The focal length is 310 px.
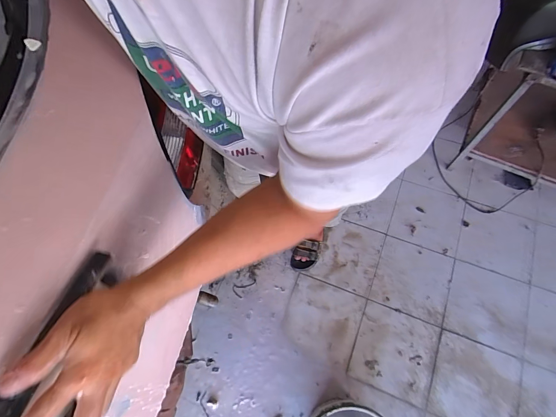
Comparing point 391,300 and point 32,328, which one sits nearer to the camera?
point 32,328

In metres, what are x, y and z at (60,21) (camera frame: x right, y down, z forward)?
(-0.274, -0.238, 0.400)

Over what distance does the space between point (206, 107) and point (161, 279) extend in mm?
201

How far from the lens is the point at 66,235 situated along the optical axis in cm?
35.6

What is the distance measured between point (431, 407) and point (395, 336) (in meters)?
0.253

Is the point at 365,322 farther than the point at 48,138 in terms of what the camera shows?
Yes

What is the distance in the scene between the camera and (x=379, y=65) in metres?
0.146

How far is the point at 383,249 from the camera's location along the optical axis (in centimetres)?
134.1

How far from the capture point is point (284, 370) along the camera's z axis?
3.920 feet

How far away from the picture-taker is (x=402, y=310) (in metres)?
1.236

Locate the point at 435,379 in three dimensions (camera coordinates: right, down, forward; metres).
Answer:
(0.582, 0.629, 1.132)

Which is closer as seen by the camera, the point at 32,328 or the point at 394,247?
the point at 32,328

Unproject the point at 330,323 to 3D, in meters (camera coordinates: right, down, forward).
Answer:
(0.215, 0.459, 1.241)

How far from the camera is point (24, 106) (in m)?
0.364

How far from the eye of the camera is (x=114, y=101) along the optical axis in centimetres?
42.8

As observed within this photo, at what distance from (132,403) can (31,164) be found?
1.135 ft

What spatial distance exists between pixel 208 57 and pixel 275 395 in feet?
4.073

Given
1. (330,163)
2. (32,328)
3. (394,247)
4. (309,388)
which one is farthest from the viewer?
(394,247)

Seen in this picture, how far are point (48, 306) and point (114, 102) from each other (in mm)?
266

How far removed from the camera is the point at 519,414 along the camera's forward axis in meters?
1.080

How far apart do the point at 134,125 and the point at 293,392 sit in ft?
3.623

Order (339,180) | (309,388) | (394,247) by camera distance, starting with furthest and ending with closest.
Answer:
(394,247), (309,388), (339,180)

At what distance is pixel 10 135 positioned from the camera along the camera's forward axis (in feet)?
1.136
